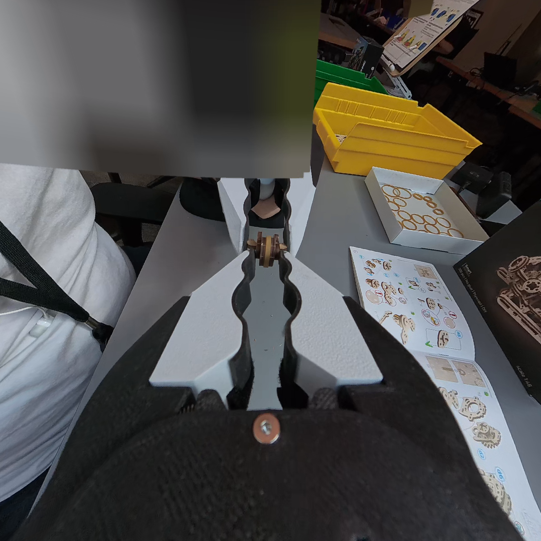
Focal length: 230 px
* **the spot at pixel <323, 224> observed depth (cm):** 37.7
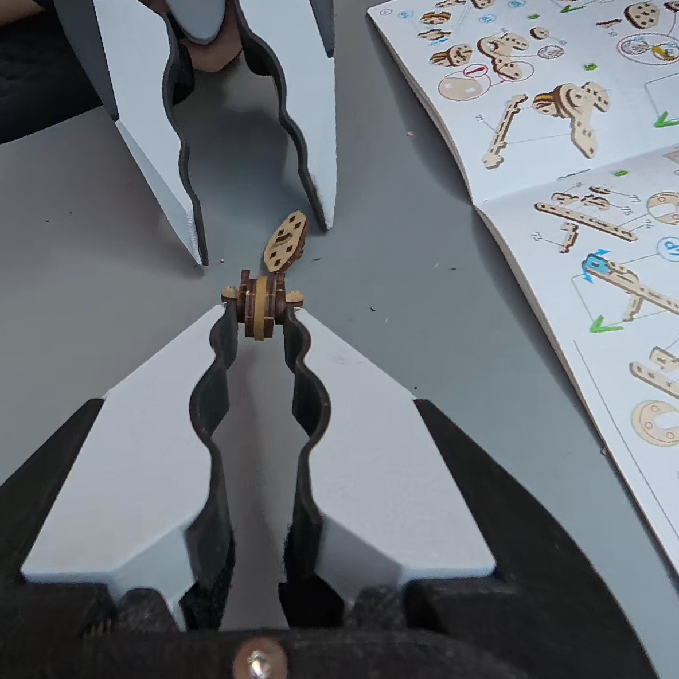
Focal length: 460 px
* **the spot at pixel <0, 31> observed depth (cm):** 27.9
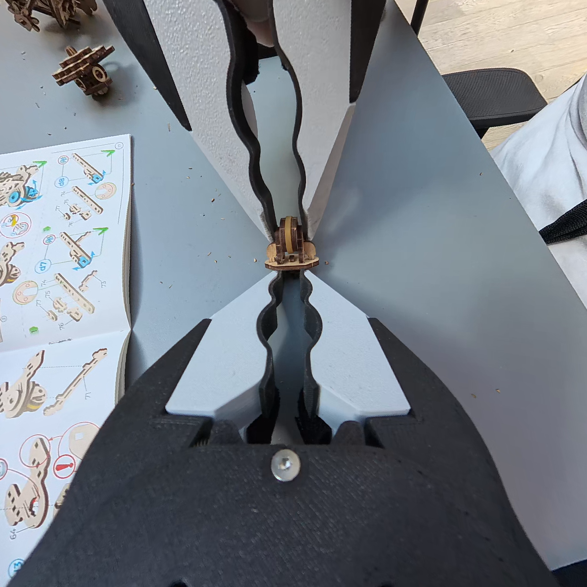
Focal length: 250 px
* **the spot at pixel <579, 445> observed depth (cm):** 12.7
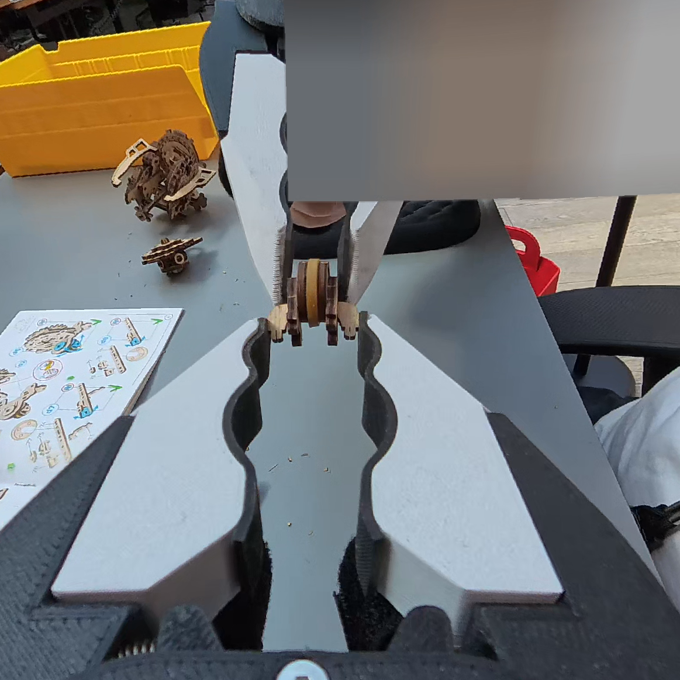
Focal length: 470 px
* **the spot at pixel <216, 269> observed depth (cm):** 39.2
